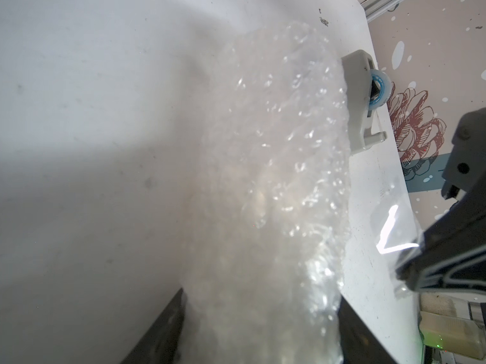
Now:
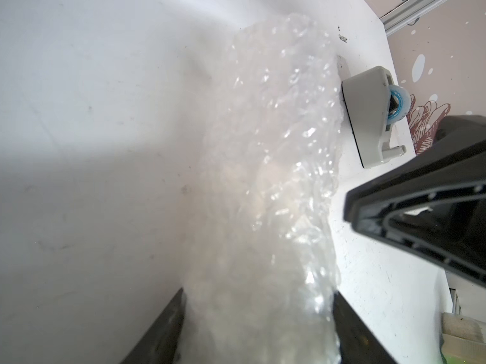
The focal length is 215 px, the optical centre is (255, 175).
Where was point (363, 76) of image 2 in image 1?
[345, 59]
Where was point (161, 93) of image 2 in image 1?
[114, 70]
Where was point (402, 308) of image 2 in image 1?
[383, 291]
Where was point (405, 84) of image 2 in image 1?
[385, 70]
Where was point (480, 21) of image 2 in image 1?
[456, 8]
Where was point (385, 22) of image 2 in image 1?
[366, 8]
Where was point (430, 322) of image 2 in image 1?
[409, 301]
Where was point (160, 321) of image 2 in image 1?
on the gripper
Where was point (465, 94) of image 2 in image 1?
[441, 80]
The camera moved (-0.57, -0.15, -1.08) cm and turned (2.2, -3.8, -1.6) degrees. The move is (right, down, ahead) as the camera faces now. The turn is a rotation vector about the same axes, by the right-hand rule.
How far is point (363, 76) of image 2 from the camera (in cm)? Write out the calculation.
Same point in image 1: (345, 59)
Lens distortion: small, but non-square pixels can throw off triangulation
Estimated depth: about 27.4 cm
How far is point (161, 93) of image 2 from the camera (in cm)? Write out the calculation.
Same point in image 1: (114, 70)
Lens distortion: small, but non-square pixels can throw off triangulation
Estimated depth: about 10.9 cm
